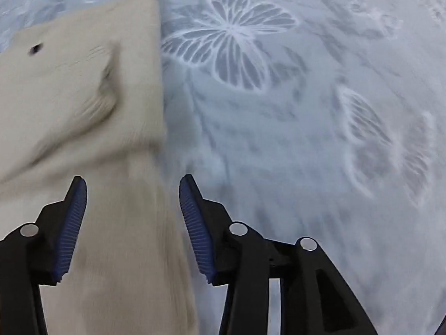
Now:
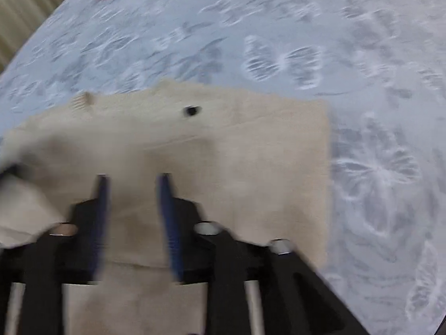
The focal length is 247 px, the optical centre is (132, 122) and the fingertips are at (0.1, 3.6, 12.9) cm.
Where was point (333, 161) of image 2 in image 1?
[169, 37]
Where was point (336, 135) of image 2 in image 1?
[170, 14]
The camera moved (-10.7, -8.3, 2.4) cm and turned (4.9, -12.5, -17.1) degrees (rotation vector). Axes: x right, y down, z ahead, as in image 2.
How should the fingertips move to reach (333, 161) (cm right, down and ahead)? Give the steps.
In image 1: (169, 37)
Lens distortion: too large to triangulate
Depth ≈ 19.3 cm
Right of the camera ≈ 21.1 cm
Down from the camera ≈ 4.1 cm
From the fingertips = (right, down, depth) − fingertips = (21.1, 4.1, 19.3) − (0.1, 3.6, 12.9) = (21.0, 0.5, 6.4) cm
If I closed now, would that point be between the fingertips? no
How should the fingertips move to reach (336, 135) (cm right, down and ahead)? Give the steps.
In image 1: (170, 14)
Lens distortion: too large to triangulate
Depth ≈ 20.6 cm
Right of the camera ≈ 22.9 cm
Down from the camera ≈ 1.4 cm
From the fingertips = (right, down, depth) − fingertips = (22.9, 1.4, 20.6) − (0.1, 3.6, 12.9) = (22.8, -2.2, 7.7) cm
If I closed now, would that point be between the fingertips? no
